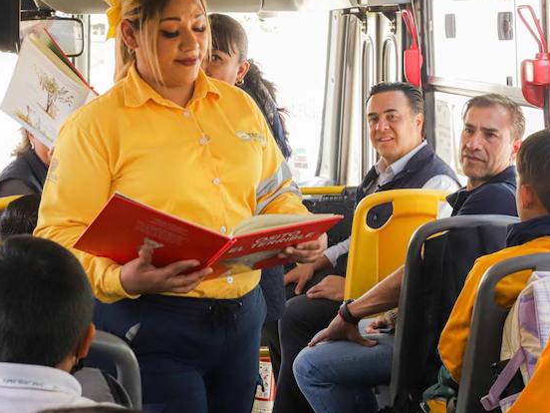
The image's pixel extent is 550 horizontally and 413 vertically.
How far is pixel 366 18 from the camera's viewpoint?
20.1ft

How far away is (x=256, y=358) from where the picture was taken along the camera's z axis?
8.22 ft

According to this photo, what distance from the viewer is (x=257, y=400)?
4593 mm

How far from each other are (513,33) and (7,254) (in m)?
3.13

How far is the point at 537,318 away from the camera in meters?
2.27

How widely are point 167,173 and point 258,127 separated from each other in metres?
0.30

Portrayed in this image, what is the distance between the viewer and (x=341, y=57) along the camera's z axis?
6744 mm

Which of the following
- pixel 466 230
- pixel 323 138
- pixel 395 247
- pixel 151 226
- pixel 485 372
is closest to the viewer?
pixel 151 226

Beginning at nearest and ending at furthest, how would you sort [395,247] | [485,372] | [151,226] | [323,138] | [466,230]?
1. [151,226]
2. [485,372]
3. [466,230]
4. [395,247]
5. [323,138]

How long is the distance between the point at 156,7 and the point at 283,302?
3.01 ft

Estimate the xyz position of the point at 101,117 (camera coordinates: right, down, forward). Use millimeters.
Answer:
(-371, -190, 2282)

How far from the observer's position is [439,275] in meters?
3.15

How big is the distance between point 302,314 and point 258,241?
2162 millimetres

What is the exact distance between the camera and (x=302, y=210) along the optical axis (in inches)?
97.9

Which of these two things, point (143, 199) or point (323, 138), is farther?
point (323, 138)

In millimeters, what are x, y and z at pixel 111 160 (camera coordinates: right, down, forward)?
(-351, -99, 2288)

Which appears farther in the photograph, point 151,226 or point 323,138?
point 323,138

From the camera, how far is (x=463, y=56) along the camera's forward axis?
5135 millimetres

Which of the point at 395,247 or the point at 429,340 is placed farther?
the point at 395,247

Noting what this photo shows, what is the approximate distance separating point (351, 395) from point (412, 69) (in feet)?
7.54

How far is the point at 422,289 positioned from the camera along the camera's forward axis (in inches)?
124

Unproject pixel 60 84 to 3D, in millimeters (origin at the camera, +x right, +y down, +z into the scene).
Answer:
(-803, -457, 4004)

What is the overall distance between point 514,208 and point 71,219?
1.57 metres
